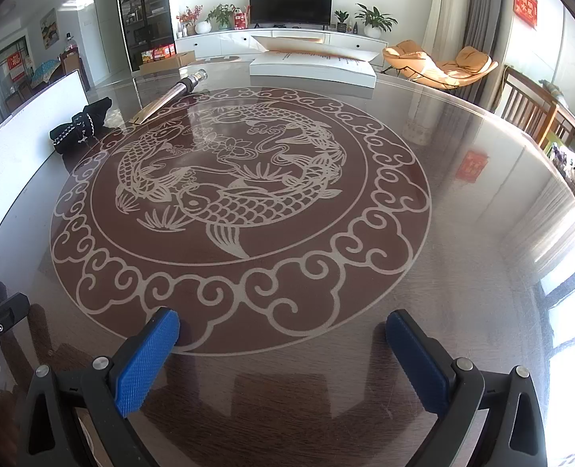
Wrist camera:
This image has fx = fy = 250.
Query: In this picture, how far from the camera is the spot at pixel <125, 58>?
Result: approximately 2700 millimeters
Query: I'd like the distance from the camera to the spot at pixel <132, 421>.
Result: approximately 74 millimeters
Query: Distance, the spot at pixel <258, 53> to the spot at pixel <132, 421>?
Result: approximately 2970 millimeters
Query: What distance is there between the spot at pixel <125, 58> and the spot at pixel <205, 368>?
Result: approximately 4888 millimeters
